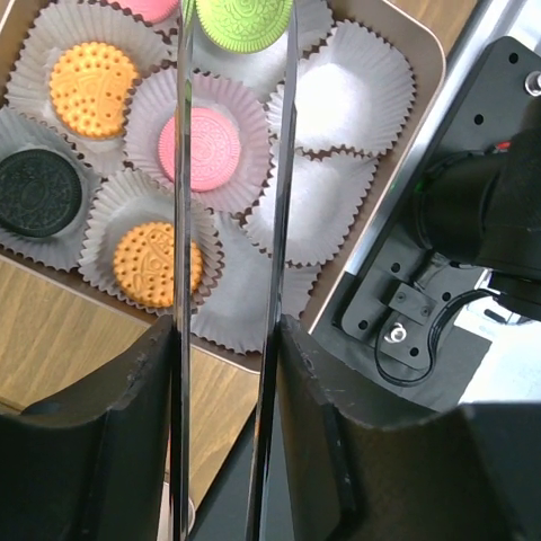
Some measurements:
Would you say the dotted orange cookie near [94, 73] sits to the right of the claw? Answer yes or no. no
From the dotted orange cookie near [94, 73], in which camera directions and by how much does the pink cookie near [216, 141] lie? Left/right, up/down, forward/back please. right: 2.5 inches, down: 1.2 inches and forward: 0.6 inches
